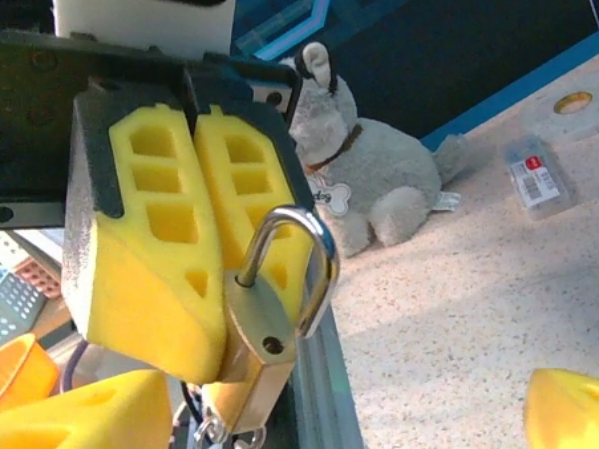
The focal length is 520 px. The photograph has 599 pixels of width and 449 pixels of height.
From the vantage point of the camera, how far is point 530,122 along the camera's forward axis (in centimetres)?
56.9

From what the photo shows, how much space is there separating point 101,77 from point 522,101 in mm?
610

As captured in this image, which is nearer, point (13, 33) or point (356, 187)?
point (13, 33)

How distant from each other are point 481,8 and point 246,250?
0.663 m

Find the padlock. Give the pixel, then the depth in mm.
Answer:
(255, 338), 99 mm

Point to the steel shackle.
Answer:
(311,265)

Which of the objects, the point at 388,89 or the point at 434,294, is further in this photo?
the point at 388,89

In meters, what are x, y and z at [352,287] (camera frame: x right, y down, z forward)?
(0.056, 0.065, 0.542)

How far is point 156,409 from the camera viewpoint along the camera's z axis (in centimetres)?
9.1

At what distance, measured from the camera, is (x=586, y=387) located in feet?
0.259

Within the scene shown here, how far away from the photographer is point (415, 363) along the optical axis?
1.371ft

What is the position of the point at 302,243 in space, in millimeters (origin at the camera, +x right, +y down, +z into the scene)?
(1, 5, 125)

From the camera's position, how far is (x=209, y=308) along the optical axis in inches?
4.14

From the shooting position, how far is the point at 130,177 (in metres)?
0.115

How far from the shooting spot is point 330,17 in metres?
0.647

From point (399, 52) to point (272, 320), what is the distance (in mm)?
638

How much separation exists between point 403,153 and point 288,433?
29.0cm

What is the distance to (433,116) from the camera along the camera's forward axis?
2.372 feet

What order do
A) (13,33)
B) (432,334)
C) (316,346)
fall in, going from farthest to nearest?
(316,346) → (432,334) → (13,33)
